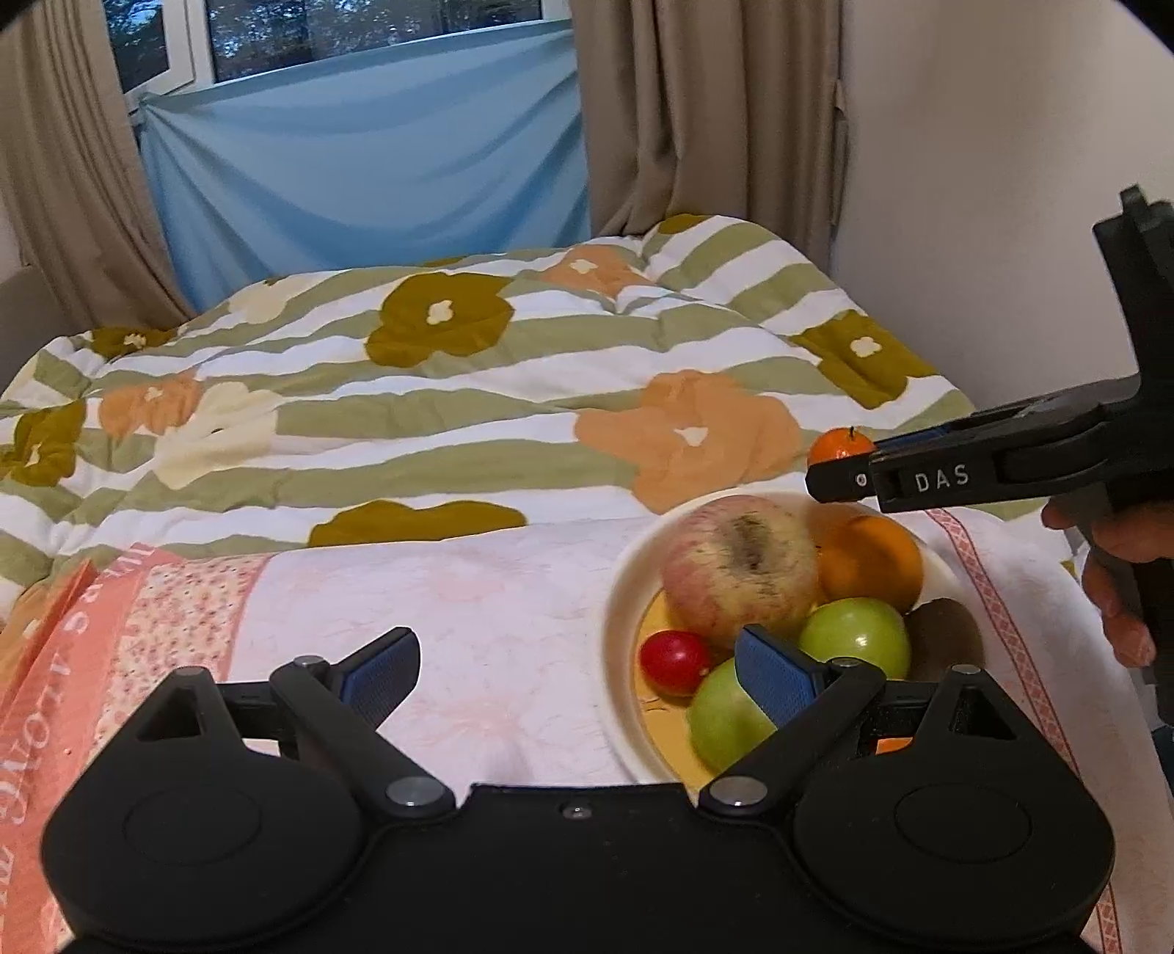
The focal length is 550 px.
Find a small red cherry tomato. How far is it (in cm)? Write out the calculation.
Pixel: (671, 660)
Opposite edges: (651, 689), (696, 634)
Size in the image = √((696 - 651)² + (689 - 634)²) = 71 px
Physical size ≈ 3.1 cm
Distance from the camera = focal length · physical size / size in the image = 550 · 3.1 / 71 = 24.0 cm
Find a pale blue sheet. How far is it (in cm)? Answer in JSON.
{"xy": [367, 161], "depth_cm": 108.4}
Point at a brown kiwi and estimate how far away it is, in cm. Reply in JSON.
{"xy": [942, 635], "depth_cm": 20.6}
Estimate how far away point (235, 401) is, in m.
0.757
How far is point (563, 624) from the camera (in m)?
0.278
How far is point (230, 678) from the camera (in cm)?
25.3
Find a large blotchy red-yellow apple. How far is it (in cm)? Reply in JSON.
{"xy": [741, 568], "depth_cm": 22.0}
